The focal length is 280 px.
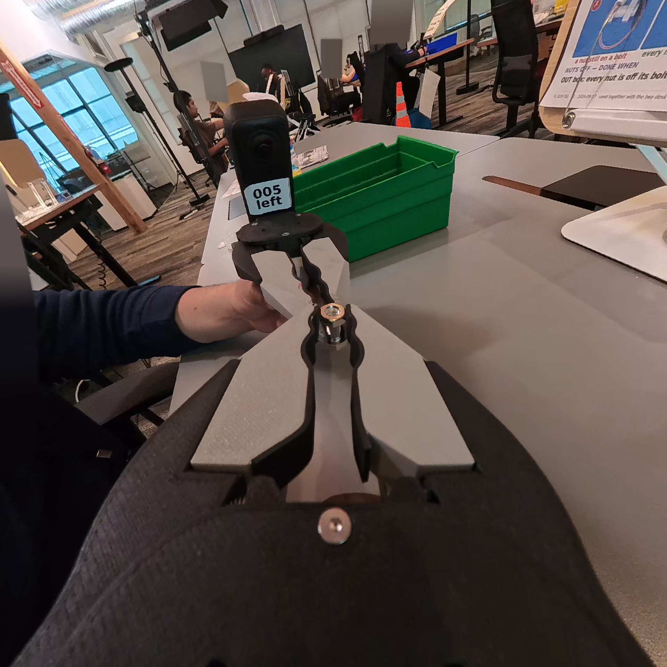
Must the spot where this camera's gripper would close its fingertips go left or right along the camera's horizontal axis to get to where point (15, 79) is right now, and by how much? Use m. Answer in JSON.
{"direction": "left", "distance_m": 3.770}

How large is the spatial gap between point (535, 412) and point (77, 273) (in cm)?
516.8

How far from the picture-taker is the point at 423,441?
0.069 meters

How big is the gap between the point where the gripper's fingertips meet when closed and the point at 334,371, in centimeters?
15.2

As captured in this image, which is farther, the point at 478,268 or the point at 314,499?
the point at 478,268

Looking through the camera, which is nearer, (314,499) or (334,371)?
(314,499)

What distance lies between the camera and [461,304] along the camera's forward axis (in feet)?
1.019

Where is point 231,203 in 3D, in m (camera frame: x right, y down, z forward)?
(-0.360, -0.460, 0.987)

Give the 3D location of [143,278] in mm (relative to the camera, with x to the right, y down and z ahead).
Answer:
(-2061, -603, 3043)

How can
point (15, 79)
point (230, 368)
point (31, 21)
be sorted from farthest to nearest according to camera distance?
1. point (31, 21)
2. point (15, 79)
3. point (230, 368)

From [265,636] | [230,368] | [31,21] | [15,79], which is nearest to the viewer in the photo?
[265,636]

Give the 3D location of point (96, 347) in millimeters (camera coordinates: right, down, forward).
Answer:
(-318, 19, 375)

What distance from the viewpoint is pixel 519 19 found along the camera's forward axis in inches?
74.15

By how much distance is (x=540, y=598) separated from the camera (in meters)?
0.042

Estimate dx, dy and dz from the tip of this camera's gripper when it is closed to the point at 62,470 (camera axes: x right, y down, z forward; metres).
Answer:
(-0.273, 0.152, 0.130)

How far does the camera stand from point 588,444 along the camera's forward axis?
18.5 centimetres

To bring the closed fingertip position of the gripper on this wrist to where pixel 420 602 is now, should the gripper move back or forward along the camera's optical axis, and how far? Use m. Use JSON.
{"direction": "back", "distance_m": 0.111}

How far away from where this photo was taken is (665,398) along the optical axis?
7.54 inches

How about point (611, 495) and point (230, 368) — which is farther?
point (611, 495)

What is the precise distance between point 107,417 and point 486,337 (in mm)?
554

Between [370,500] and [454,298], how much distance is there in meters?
0.230

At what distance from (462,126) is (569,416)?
14.495ft

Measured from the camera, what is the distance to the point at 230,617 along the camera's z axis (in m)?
0.040

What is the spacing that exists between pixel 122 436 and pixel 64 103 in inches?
292.39

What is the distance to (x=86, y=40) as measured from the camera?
4.650 metres

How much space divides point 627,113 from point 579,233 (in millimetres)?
137

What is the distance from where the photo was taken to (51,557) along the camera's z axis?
0.780ft
